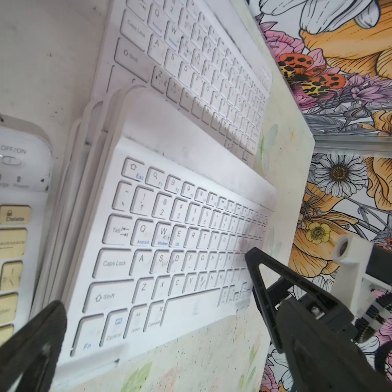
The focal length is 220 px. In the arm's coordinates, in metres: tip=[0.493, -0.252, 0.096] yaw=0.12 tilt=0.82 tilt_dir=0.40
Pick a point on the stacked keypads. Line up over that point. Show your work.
Stacked keypads: at (89, 136)
Where the gripper would land: (120, 269)
Offset right in the image: about -0.001 m
Offset up in the image: about 0.069 m
Image right, in the arm's axes = (cos(yaw), sin(yaw)) = (cos(0.12), sin(0.12)) = (0.993, 0.120)
Image up, in the arm's axes = (-sin(yaw), cos(yaw)) = (-0.120, 0.993)
Move = offset right * image right + offset up * image up = -0.001 * (0.993, 0.120) + 0.069 * (-0.120, 0.993) = (-0.009, 0.068) m
Goal = tip + move = (0.493, -0.252) + (-0.009, 0.068) = (0.484, -0.184) m
Distance to move = sqrt((-0.009)^2 + 0.068^2) = 0.069 m
Already lined up (within 0.02 m)? 0.069 >= 0.02, so no
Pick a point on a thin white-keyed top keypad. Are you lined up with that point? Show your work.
Thin white-keyed top keypad: at (174, 244)
Where the gripper would land: (120, 269)
Offset right in the image: about 0.044 m
Offset up in the image: about -0.002 m
Image right, in the arm's axes = (cos(yaw), sin(yaw)) = (cos(0.12), sin(0.12)) = (0.993, 0.120)
Image up, in the arm's axes = (-sin(yaw), cos(yaw)) = (-0.120, 0.993)
Move = offset right * image right + offset up * image up = 0.044 * (0.993, 0.120) + (-0.002) * (-0.120, 0.993) = (0.044, 0.003) m
Goal = tip + move = (0.493, -0.252) + (0.044, 0.003) = (0.537, -0.249) m
Distance to move = sqrt(0.044^2 + 0.003^2) = 0.044 m
Lined up (within 0.02 m)? 0.044 >= 0.02, so no
